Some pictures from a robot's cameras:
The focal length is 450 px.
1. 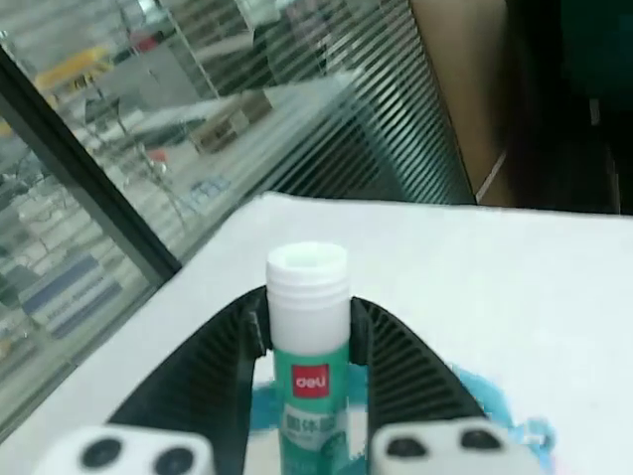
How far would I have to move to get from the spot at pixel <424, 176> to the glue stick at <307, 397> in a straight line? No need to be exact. 1.10 metres.
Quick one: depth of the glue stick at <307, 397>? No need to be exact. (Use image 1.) 0.13 metres.
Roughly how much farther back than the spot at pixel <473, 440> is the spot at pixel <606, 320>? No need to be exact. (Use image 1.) 0.25 metres.
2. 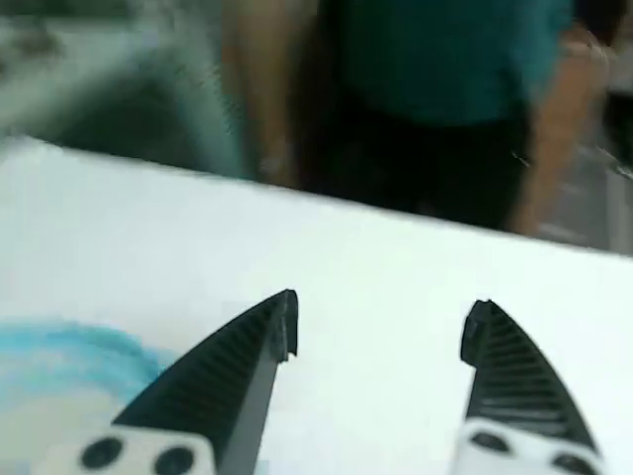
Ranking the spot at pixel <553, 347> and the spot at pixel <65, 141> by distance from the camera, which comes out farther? The spot at pixel <65, 141>.
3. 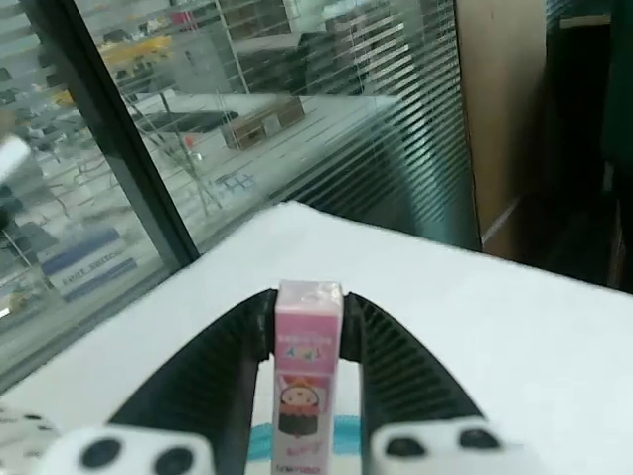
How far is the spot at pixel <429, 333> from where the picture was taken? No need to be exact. 0.44 metres.
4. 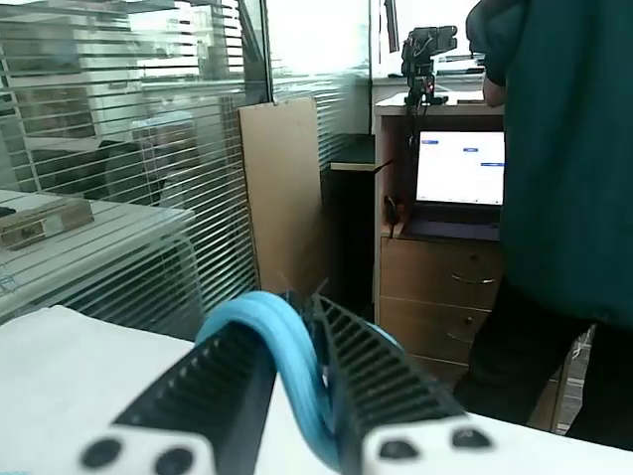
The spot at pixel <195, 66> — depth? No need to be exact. 1.04 metres.
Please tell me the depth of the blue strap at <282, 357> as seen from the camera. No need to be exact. 0.11 metres.
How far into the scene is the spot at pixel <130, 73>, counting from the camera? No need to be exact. 0.88 metres.
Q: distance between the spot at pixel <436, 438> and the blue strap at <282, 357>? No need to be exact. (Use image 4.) 0.05 metres.
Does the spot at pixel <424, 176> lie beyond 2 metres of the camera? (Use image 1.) No.
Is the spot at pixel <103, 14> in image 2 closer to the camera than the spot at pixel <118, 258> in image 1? No.
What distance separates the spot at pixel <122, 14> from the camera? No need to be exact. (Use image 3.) 0.59 metres.
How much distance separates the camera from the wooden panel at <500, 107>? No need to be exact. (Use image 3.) 1.25 metres.
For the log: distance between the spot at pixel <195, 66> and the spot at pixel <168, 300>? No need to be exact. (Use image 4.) 0.54 metres.
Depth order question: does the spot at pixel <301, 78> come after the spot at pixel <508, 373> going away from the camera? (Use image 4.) Yes.
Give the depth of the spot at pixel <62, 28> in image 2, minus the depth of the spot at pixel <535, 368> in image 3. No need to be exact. 0.35 metres.
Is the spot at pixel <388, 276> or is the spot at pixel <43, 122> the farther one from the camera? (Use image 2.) The spot at pixel <43, 122>.
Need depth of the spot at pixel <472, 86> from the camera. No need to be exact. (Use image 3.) 1.14 metres.
